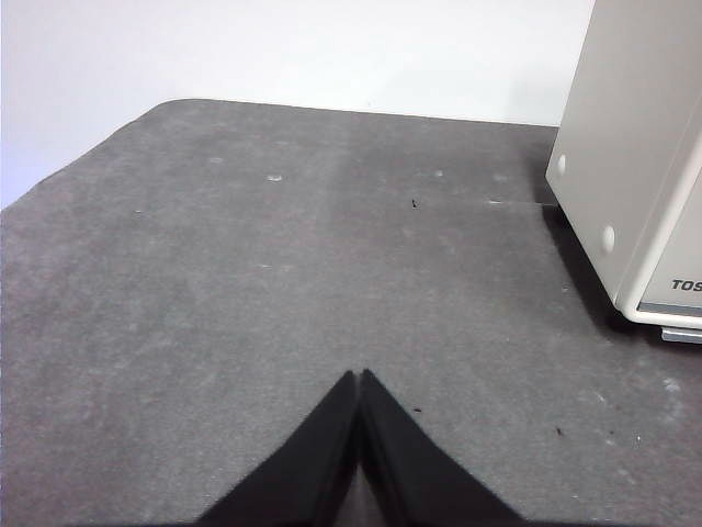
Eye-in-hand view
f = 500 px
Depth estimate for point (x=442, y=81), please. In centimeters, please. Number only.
68.6

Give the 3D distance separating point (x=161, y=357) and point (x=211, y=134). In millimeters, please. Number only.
389

